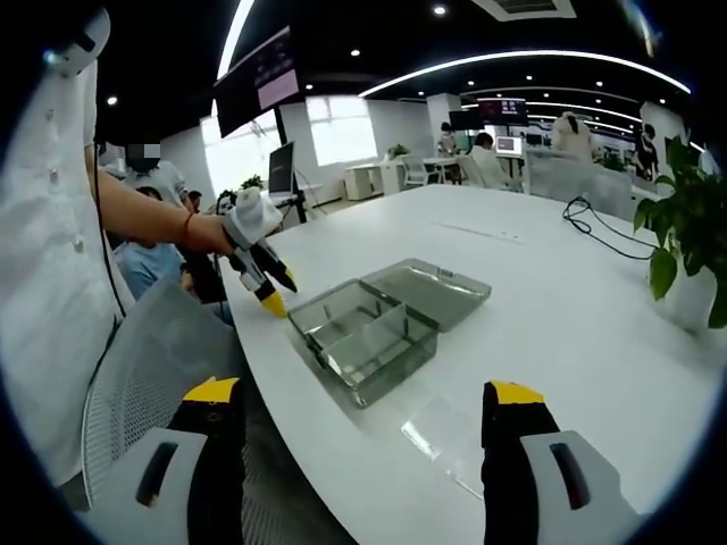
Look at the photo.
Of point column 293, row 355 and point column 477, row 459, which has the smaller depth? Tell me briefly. Point column 477, row 459 is nearer the lens.
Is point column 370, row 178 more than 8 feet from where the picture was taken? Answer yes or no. yes
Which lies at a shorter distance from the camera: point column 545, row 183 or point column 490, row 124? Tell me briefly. Point column 545, row 183 is nearer the lens.
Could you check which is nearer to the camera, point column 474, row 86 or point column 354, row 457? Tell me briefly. Point column 354, row 457 is nearer the lens.
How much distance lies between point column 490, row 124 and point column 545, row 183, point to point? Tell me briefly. Roughly 4.4 feet.
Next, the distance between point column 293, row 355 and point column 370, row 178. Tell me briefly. Roughly 16.8 feet.
